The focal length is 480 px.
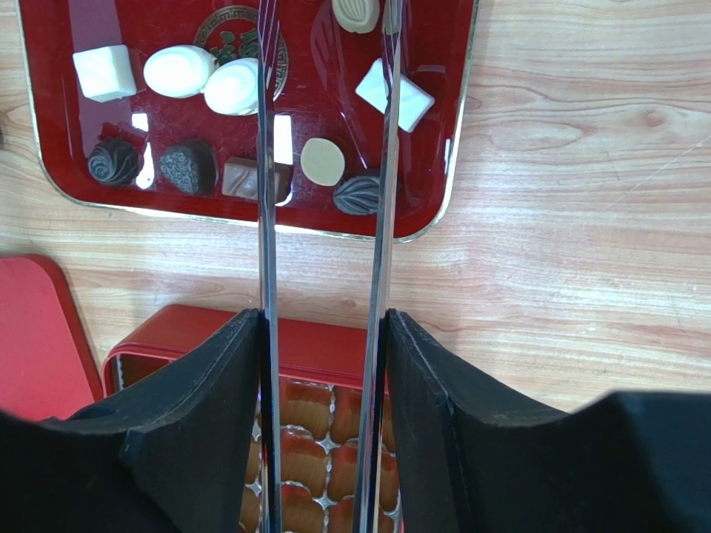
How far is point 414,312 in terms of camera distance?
29.0cm

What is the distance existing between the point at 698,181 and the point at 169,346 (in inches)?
11.30

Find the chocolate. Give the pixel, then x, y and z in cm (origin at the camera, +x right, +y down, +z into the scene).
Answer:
(322, 162), at (-1.8, -5.4, 24.9)

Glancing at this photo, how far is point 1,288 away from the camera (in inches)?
13.01

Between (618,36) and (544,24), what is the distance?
0.03 m

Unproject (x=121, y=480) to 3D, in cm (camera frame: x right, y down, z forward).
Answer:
(-2.6, 2.4, 5.1)

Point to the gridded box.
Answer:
(187,334)

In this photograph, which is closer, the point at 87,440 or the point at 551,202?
the point at 87,440

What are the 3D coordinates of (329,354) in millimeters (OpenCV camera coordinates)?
(-15, 49, 268)

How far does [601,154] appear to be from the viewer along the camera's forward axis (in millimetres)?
246

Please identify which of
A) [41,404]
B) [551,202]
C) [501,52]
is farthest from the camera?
[41,404]

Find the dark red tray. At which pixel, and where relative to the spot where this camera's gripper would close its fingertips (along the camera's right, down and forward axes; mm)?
[48,122], offset (-170, -102, 119)

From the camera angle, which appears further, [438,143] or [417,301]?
[417,301]

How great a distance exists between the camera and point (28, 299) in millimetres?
330

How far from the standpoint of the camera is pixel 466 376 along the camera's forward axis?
3.63 inches

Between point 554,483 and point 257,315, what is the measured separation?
4.09 inches

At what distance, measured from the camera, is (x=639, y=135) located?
241 mm

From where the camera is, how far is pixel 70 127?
0.28m

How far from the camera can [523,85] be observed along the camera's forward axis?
0.24 meters

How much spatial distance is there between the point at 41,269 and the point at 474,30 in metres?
0.30
